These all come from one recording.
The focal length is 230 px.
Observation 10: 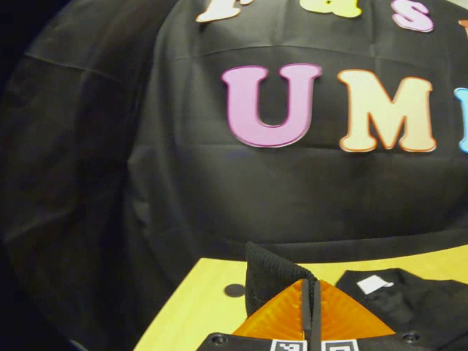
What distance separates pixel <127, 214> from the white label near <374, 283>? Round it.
30 inches.

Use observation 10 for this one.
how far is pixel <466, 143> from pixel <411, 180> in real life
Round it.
11 inches.

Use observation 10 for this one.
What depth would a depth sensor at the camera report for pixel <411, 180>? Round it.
20 inches.

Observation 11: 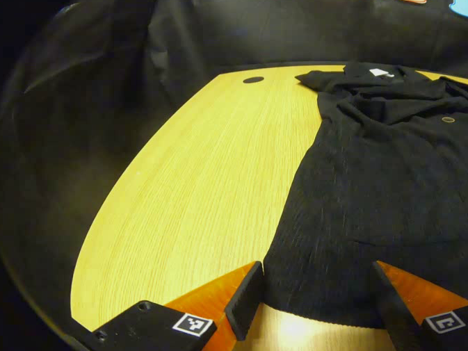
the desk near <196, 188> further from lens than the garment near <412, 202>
Yes.

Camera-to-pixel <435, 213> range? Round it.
5 inches.

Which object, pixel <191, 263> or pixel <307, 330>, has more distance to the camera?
Pixel <191, 263>.

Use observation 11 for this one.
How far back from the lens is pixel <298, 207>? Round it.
7 inches.

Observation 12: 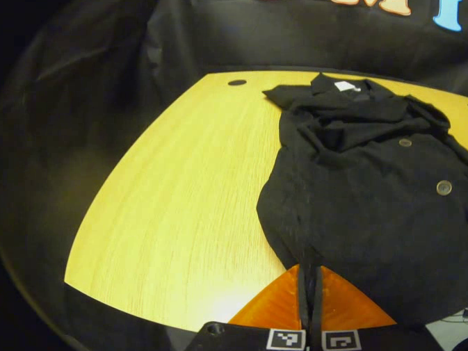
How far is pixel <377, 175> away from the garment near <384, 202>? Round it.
2 inches.

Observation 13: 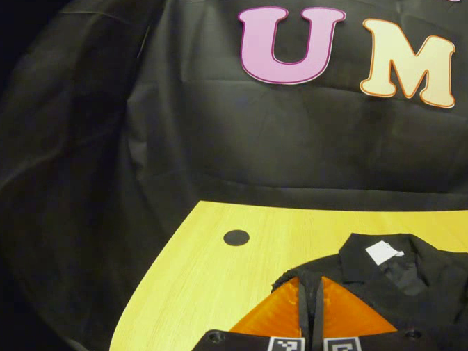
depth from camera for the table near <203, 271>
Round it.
13 inches.

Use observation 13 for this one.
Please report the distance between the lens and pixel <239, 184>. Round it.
29 inches.

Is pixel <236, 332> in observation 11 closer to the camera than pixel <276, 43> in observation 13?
Yes.

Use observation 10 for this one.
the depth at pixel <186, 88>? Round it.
28 inches.

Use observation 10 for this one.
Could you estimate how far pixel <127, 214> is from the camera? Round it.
27 inches.

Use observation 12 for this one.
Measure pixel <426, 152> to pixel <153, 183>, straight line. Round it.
16 inches.

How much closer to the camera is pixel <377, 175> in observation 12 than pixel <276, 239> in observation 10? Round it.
18 inches.

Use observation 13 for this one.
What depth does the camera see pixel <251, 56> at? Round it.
21 inches.

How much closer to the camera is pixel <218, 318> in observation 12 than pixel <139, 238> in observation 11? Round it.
2 inches.

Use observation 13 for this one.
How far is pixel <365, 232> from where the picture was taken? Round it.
15 inches.

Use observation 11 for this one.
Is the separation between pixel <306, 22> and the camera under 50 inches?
Yes.

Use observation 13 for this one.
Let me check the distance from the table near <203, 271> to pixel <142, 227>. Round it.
19 inches.

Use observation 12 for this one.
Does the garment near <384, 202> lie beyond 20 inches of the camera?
No.

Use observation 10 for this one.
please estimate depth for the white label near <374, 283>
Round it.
14 inches.

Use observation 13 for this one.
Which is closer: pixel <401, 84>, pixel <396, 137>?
Pixel <401, 84>.

